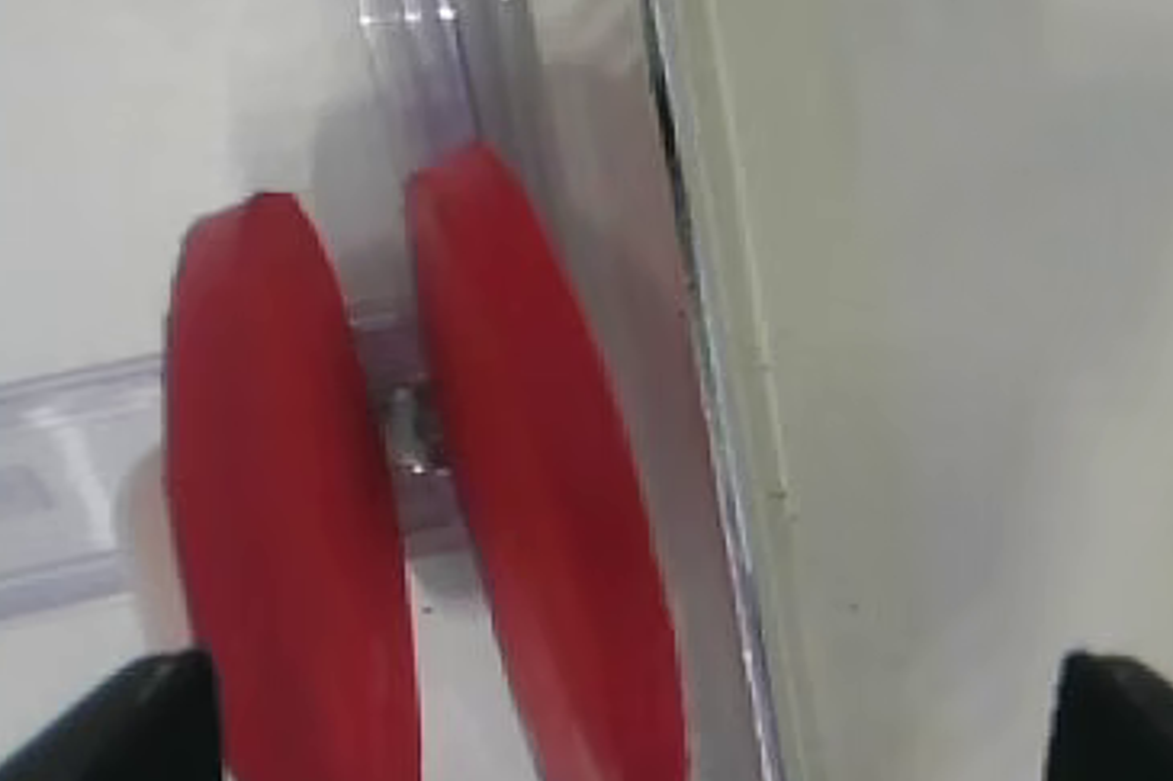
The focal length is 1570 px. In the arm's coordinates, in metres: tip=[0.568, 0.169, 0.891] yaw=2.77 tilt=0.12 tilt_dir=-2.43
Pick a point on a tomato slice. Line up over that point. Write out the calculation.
Tomato slice: at (277, 470)
Going straight down, the gripper lands at: (618, 577)
Gap right in the picture ≈ -0.032 m
Gap up in the picture ≈ 0.008 m
Picture right, in the arm's axes = (cos(yaw), sin(yaw)) = (cos(2.77), sin(2.77)) = (-0.932, 0.363)
Picture up, in the arm's axes = (-sin(yaw), cos(yaw)) = (-0.363, -0.932)
Move = gap right × picture right + gap up × picture up = -0.032 × (-0.932, 0.363) + 0.008 × (-0.363, -0.932) = (0.027, -0.019) m
Goal = tip + move = (0.568, 0.169) + (0.027, -0.019) = (0.595, 0.150) m
Length of the move = √(0.027² + (-0.019)²) = 0.033 m
Lined up to begin with (within 0.02 m)? 0.033 ≥ 0.02, so no
